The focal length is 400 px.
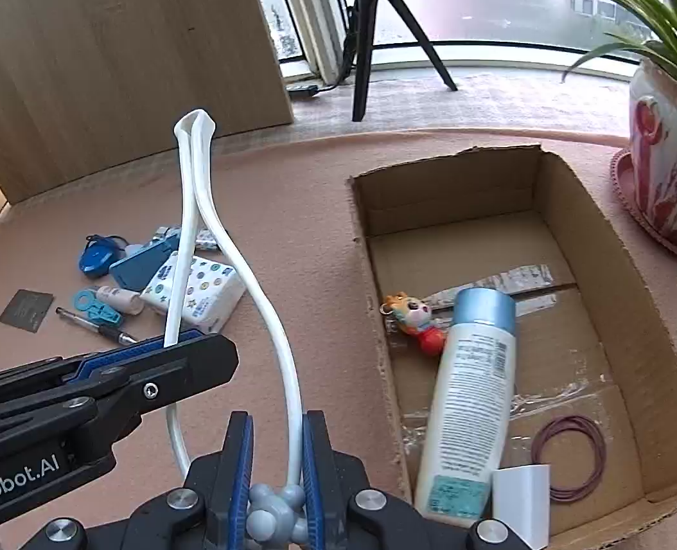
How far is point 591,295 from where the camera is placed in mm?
245

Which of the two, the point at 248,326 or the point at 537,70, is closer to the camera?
the point at 248,326

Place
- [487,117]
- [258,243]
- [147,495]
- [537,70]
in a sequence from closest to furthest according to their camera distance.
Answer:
1. [147,495]
2. [258,243]
3. [487,117]
4. [537,70]

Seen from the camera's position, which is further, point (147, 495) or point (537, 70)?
point (537, 70)

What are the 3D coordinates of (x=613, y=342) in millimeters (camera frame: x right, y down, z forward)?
(190, 38, 219)

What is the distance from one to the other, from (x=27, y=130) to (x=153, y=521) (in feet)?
2.12

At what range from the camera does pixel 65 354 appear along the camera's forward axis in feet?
1.00

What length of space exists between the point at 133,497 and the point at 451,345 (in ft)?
0.78

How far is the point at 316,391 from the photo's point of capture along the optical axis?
254 millimetres

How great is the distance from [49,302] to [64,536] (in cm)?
40.5

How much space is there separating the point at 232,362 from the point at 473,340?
5.76 inches

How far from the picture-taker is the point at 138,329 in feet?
1.01

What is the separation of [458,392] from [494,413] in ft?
0.08

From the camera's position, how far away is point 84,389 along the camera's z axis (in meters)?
0.09

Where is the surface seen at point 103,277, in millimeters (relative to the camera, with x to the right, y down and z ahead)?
(-242, -2, 360)

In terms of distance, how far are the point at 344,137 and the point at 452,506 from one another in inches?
14.05

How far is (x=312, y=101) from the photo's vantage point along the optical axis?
0.49 metres

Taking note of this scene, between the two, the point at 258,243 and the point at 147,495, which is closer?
the point at 147,495

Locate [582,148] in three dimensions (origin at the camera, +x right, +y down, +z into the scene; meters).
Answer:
(0.272, -0.144, 0.361)

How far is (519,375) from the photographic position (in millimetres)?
232

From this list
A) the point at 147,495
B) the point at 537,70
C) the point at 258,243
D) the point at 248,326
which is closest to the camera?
the point at 147,495

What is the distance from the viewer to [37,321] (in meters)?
0.34

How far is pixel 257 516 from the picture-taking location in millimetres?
86
